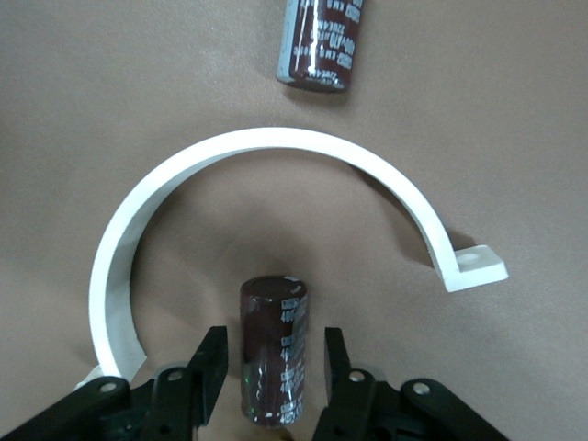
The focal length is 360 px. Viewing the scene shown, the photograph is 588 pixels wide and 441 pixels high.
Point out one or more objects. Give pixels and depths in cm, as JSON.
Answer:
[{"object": "white curved bracket", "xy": [276, 141], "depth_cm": 13.7}, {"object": "dark capacitor", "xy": [274, 321], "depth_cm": 14.8}]

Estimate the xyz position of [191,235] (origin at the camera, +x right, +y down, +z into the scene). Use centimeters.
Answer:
(-5.0, 0.5, 16.9)

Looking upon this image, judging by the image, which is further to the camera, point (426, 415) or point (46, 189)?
point (46, 189)

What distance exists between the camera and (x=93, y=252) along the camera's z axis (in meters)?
0.172

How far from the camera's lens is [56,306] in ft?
0.582

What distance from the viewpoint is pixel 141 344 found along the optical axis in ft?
0.593

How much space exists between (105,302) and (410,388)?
0.126 metres

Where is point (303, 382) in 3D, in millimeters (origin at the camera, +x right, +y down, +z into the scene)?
(3, 74, 166)

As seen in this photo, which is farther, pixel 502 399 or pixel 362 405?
pixel 502 399

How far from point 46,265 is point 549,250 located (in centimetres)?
24.3

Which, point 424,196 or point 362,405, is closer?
point 362,405

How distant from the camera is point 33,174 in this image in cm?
16.4

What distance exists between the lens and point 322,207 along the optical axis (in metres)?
0.165

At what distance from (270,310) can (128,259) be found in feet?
0.239

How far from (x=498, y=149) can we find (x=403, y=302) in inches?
3.25

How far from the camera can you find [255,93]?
15.6 cm

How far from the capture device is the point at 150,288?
174 millimetres

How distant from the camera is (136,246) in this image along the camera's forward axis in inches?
6.70
